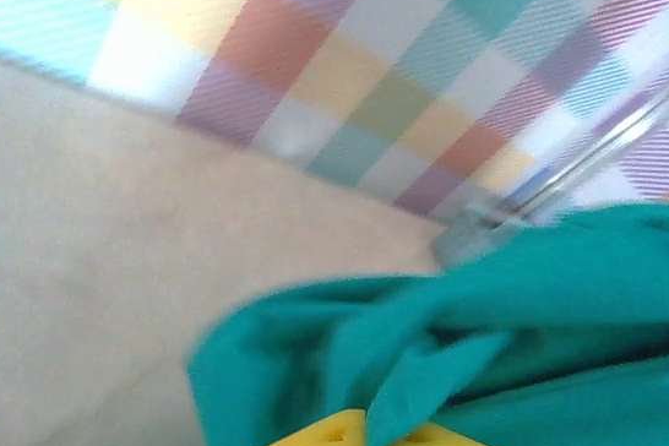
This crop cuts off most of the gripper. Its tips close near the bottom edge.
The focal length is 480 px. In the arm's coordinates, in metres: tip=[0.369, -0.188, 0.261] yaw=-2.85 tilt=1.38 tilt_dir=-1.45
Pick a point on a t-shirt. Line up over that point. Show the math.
T-shirt: pixel (574, 316)
Spot straight below the gripper: (374, 439)
Error right in the image ≈ 0.020 m
Error up in the image ≈ 0.017 m
Image right, in the arm's axes = (cos(yaw), sin(yaw)) = (cos(-2.85), sin(-2.85)) = (-0.958, -0.287)
Image up, in the arm's axes = (-sin(yaw), cos(yaw)) = (0.287, -0.958)
Move = error right × image right + error up × image up = 0.020 × (-0.958, -0.287) + 0.017 × (0.287, -0.958) = (-0.014, -0.022) m
Target = tip + move = (0.369, -0.188) + (-0.014, -0.022) = (0.355, -0.210) m
Length of the move = √((-0.014)² + (-0.022)²) = 0.026 m
Already lined up (within 0.02 m)? 0.026 ≥ 0.02, so no
